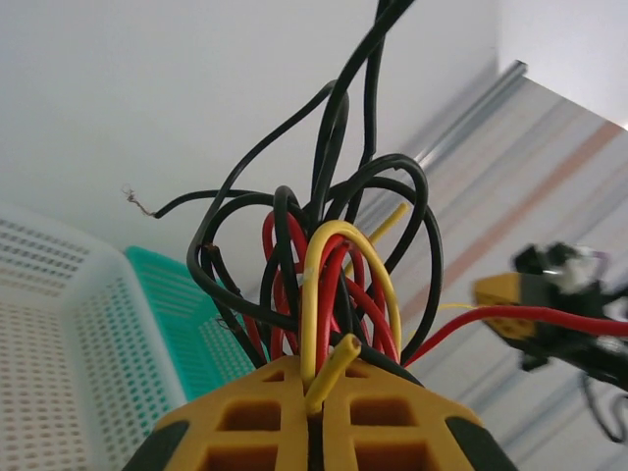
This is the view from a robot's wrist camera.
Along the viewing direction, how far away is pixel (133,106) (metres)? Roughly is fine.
around 0.55 metres
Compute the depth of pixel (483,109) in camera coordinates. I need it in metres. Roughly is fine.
around 0.93 metres
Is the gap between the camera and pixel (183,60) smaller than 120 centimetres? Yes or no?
yes
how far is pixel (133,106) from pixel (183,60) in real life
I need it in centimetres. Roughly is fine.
around 10 centimetres
